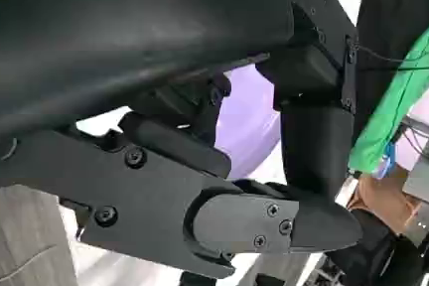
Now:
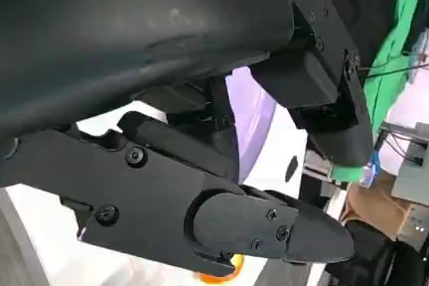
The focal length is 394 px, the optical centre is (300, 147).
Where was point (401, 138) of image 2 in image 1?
[420, 134]
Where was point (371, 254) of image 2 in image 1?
[372, 245]
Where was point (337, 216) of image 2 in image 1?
[344, 204]
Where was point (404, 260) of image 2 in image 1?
[406, 256]
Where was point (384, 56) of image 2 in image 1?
[419, 50]
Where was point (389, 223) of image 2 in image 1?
[395, 217]
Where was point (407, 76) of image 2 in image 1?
out of view
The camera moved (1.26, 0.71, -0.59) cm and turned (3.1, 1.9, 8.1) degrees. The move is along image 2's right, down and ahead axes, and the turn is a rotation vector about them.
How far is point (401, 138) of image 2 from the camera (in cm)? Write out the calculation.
Match in image 1: (420, 134)
Lens distortion: small
With the camera's turn undone = (420, 134) rotated by (-3.1, -1.9, -8.1) degrees = (404, 140)
Shift in x = 404 - 401 = 3 px, too small to triangulate
Depth ~ 165.2 cm
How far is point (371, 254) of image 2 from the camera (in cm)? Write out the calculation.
Match in image 1: (372, 245)
Lens distortion: small
With the camera's turn undone = (372, 245) rotated by (-3.1, -1.9, -8.1) degrees = (374, 257)
Shift in x = 374 - 371 = 3 px, too small to triangulate
Depth ~ 242.9 cm
